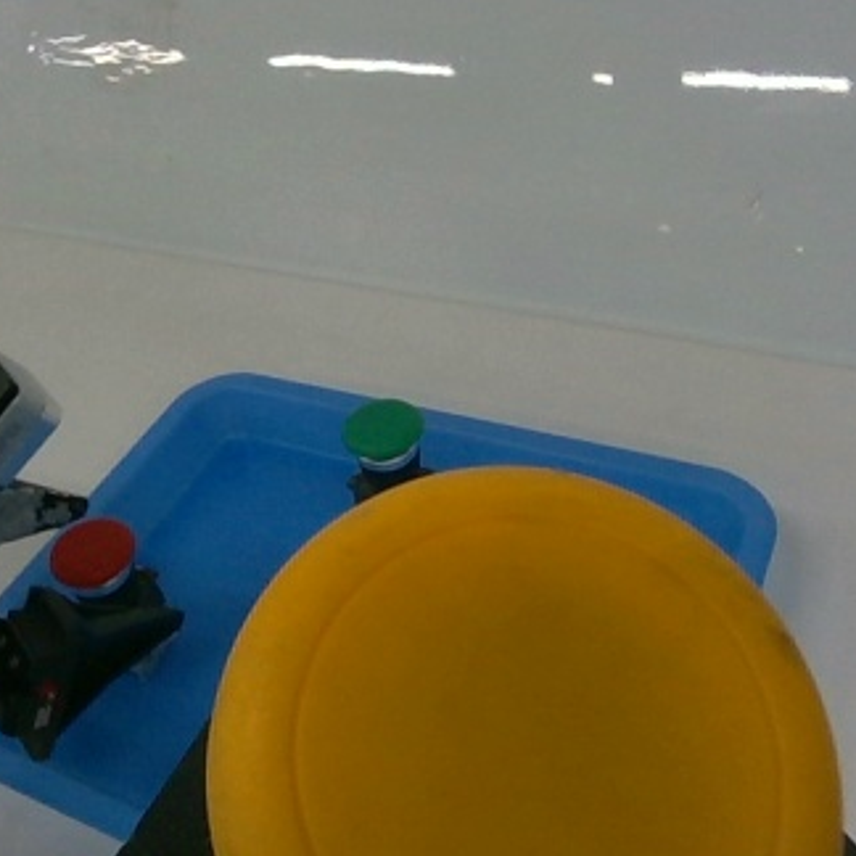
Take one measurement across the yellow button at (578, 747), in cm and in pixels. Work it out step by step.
Actual span ≈ 4.0 cm
Edges: (207, 747), (836, 747)
Span in pixels = 836 - 207 = 629 px
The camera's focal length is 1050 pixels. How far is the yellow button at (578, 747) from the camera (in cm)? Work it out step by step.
Distance from the camera = focal length × actual span / span in pixels = 1050 × 4.0 / 629 = 6.7 cm
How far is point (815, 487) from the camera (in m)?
0.51
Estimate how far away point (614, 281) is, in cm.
64.4
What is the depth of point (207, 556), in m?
0.55
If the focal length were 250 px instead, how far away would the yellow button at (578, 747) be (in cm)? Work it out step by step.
Distance from the camera = focal length × actual span / span in pixels = 250 × 4.0 / 629 = 1.6 cm
